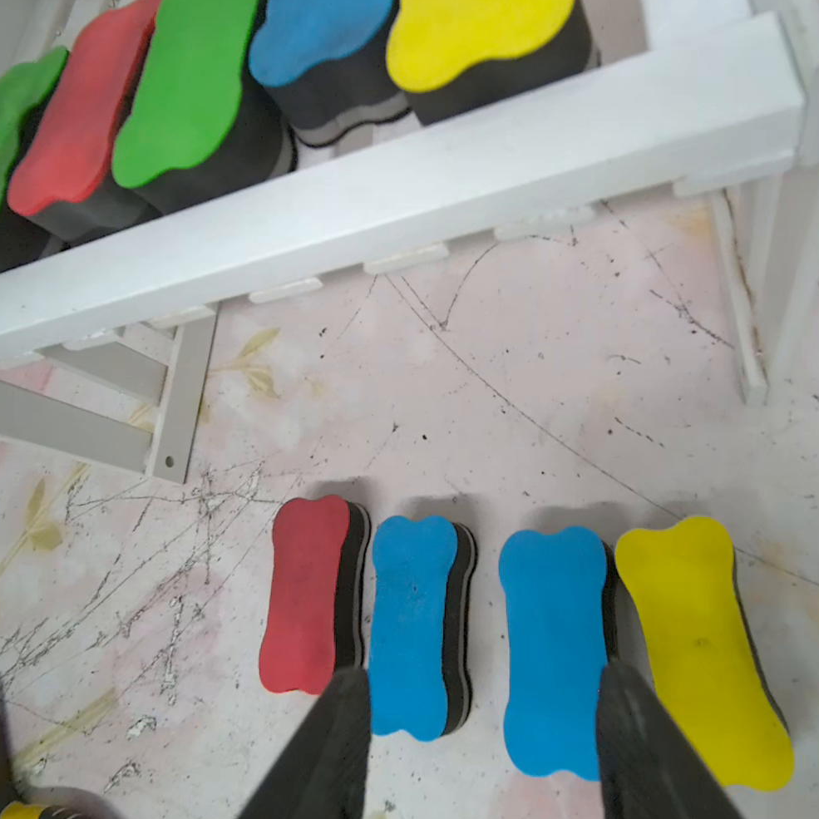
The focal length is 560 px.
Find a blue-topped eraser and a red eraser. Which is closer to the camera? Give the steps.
Blue-topped eraser: at (421, 692), depth ≈ 19.8 cm
Red eraser: at (321, 529), depth ≈ 23.7 cm
Depths: 19.8 < 23.7
Closer: blue-topped eraser
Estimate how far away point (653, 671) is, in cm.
17.2
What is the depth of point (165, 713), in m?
0.255
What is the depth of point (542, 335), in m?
0.251
